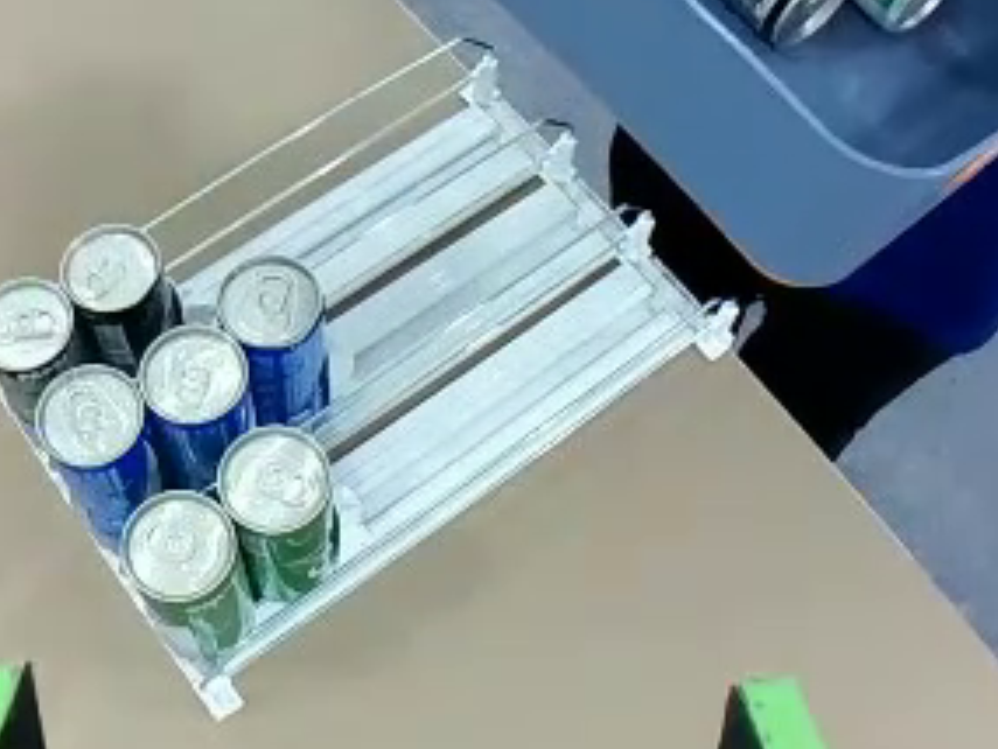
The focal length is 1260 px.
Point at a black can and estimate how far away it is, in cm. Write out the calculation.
Pixel: (117, 285)
Opposite edges: (79, 315), (166, 279)
Size in the image = √((166 − 79)² + (315 − 279)²) = 94 px
Physical size ≈ 4.8 cm
Distance from the camera = focal length × physical size ÷ size in the image = 1260 × 4.8 ÷ 94 = 64.3 cm
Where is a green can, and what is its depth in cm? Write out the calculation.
Pixel: (278, 498)
Opposite edges: (235, 521), (335, 504)
Size in the image = √((335 − 235)² + (521 − 504)²) = 101 px
Physical size ≈ 4.6 cm
Distance from the camera = focal length × physical size ÷ size in the image = 1260 × 4.6 ÷ 101 = 57.4 cm
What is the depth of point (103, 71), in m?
0.84
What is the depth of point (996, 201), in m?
0.68
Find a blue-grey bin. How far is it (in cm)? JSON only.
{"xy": [817, 148], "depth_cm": 46.0}
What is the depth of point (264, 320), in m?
0.60
